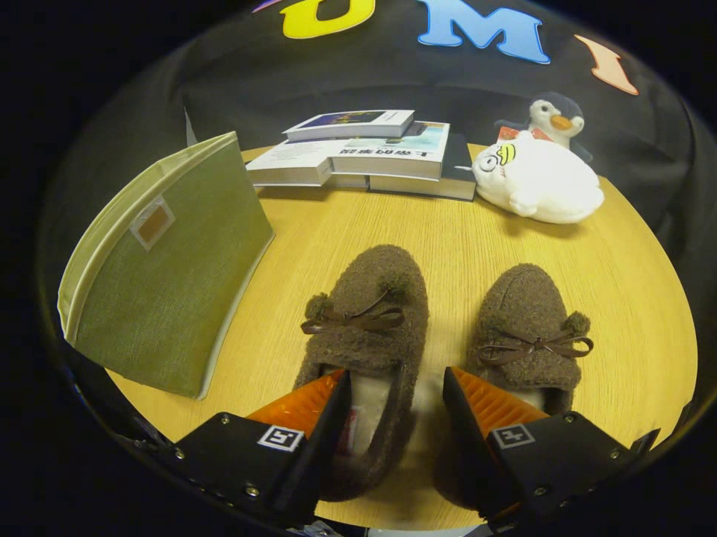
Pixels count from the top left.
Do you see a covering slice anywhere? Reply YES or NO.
NO

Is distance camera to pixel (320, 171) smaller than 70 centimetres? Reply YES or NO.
YES

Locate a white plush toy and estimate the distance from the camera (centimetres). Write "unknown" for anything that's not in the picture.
(538, 179), 22.7 centimetres

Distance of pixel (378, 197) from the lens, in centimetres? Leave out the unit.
35.2

